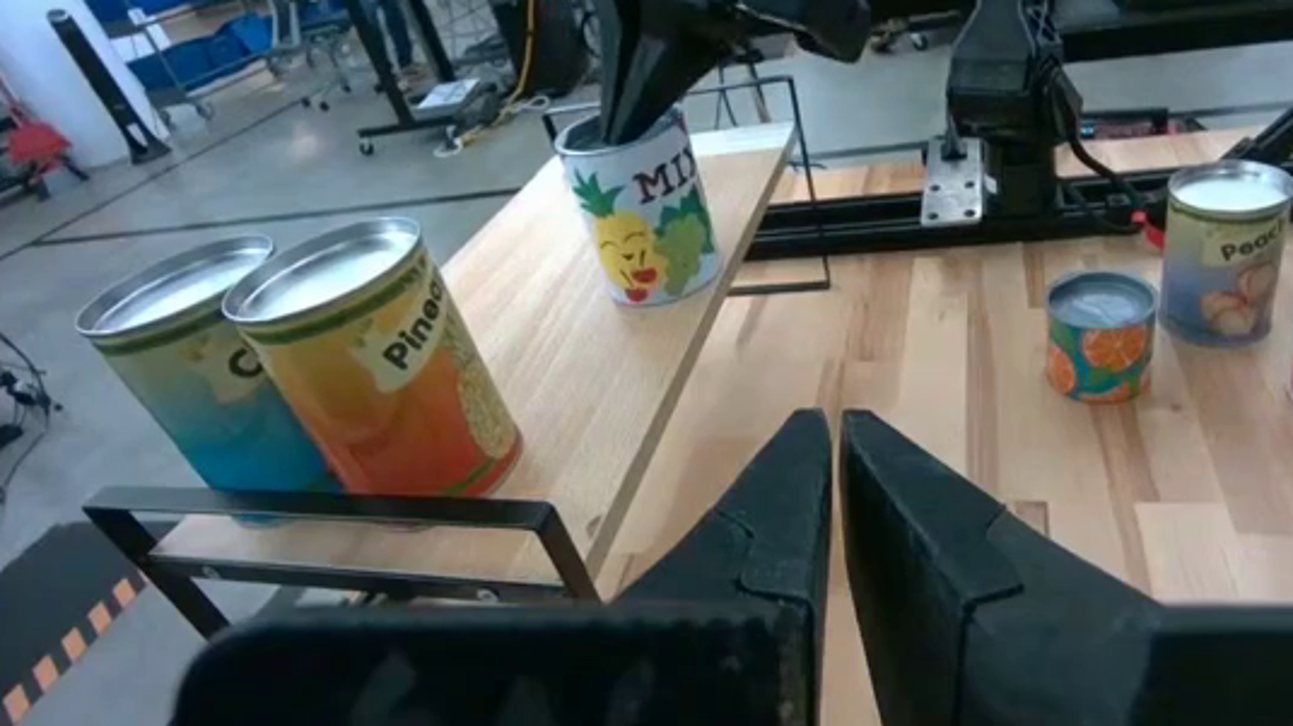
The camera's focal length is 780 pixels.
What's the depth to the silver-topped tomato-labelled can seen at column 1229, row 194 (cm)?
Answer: 46.7 centimeters.
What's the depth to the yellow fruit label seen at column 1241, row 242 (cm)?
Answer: 45.7 centimeters.
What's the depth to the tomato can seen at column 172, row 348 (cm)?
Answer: 26.9 centimeters.
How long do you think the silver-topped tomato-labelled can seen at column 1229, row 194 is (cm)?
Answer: 11.6 centimeters.
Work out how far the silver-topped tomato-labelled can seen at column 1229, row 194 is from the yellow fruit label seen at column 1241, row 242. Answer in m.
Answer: 0.032 meters.
